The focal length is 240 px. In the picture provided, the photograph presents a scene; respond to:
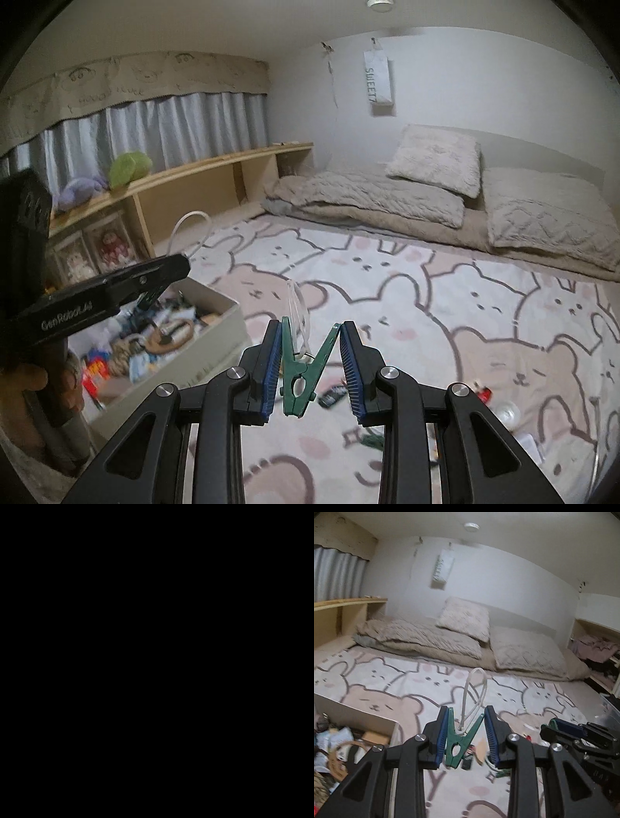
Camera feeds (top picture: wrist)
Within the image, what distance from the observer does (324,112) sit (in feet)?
3.777

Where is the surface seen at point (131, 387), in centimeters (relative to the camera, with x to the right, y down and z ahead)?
(-22.1, 14.8, 20.4)

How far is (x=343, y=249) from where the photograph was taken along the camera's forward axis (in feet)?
2.428

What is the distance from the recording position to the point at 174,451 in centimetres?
4.7

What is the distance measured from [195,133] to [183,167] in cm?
44.1

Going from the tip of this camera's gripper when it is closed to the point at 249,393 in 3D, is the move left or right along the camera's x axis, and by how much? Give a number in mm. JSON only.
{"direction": "left", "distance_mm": 23}

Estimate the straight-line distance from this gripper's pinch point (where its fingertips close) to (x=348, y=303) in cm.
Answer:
39.6

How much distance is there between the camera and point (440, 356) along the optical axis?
13.72 inches

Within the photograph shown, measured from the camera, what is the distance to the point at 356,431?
0.850 ft

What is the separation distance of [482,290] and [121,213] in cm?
109.1

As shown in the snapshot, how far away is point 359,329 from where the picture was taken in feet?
1.454

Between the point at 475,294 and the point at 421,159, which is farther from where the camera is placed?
the point at 421,159

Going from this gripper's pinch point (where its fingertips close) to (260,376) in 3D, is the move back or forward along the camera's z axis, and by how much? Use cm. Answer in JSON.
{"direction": "back", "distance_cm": 5.2}

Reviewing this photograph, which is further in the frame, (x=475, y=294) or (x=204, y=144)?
(x=204, y=144)

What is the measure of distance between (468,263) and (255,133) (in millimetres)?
1341

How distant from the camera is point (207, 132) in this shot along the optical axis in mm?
1023

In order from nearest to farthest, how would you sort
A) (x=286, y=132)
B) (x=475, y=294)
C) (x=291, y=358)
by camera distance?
(x=291, y=358) → (x=475, y=294) → (x=286, y=132)

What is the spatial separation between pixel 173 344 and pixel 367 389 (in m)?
0.327

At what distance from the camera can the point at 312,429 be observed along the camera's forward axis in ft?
0.887

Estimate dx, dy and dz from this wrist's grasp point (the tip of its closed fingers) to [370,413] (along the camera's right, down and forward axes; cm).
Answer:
(1.7, 1.0, -6.5)

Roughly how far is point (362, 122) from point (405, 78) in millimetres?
347

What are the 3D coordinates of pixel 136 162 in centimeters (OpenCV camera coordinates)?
(-52.6, -31.3, 52.3)

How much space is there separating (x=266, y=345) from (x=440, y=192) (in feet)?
2.945

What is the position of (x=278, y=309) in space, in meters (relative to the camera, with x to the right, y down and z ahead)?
(-0.076, 0.094, 0.529)

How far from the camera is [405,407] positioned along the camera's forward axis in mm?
60

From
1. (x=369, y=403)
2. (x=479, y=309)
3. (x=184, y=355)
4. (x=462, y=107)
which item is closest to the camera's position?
(x=369, y=403)

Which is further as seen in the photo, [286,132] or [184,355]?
[286,132]
